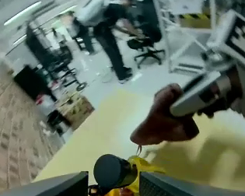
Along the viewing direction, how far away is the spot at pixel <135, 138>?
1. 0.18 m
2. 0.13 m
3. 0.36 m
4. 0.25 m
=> 4.
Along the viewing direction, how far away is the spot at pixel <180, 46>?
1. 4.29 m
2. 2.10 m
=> 2.
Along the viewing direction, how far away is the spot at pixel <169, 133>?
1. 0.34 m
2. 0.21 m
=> 2.
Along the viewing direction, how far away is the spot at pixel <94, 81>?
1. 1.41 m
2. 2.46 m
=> 2.
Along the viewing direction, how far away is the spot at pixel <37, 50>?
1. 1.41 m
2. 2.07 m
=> 2.
